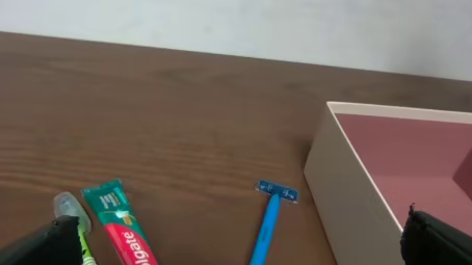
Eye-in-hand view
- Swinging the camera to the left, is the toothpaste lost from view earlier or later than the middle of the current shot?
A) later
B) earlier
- A
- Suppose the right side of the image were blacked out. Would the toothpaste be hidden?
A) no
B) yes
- A
